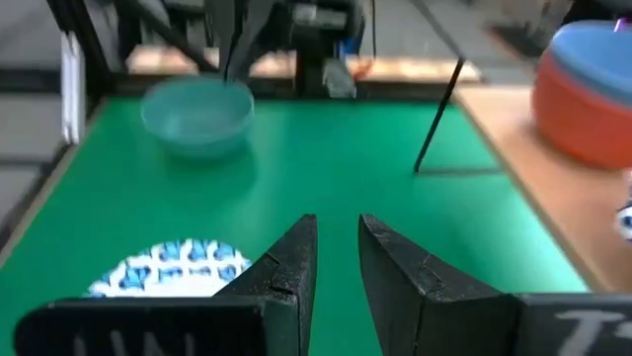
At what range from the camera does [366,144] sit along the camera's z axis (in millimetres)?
525

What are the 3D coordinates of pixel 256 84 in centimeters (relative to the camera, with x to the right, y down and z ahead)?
(-10.8, -17.4, 60.2)

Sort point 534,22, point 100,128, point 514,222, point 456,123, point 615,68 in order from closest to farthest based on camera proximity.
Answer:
point 615,68 → point 514,222 → point 100,128 → point 456,123 → point 534,22

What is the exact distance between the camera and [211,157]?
17.55 inches

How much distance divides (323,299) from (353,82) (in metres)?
0.418

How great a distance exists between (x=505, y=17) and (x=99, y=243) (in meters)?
4.459

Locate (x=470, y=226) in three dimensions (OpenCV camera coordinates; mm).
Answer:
(207, 65, 423)

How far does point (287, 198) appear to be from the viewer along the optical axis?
0.433 metres

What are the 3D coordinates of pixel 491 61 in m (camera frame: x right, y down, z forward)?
(1.523, -0.995, 2.736)

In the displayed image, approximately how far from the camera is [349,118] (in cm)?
57.2

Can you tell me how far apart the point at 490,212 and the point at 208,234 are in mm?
376

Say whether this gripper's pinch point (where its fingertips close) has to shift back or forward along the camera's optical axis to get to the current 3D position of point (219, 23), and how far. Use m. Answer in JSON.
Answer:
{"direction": "forward", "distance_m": 0.155}

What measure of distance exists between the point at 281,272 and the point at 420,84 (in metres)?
0.666

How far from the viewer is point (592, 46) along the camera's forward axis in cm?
29.8

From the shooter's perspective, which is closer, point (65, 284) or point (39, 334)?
point (39, 334)

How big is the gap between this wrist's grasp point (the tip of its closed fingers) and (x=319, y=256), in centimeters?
27.6

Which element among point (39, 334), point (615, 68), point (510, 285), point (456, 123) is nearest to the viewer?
point (39, 334)

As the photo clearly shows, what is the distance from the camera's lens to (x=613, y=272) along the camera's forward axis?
21.7cm

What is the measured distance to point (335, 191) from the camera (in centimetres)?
44.9

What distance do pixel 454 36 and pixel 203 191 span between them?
3349 mm

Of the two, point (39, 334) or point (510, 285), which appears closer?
point (39, 334)

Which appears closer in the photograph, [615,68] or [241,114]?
[615,68]

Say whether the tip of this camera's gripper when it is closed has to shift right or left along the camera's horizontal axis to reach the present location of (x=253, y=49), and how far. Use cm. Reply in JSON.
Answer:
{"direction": "left", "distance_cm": 6.1}

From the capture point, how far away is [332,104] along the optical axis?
0.601 m

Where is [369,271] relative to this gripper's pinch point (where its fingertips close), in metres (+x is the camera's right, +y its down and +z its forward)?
(0.006, 0.009, -0.016)

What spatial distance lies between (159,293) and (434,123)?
14.99 inches

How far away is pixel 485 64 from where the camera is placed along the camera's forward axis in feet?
8.791
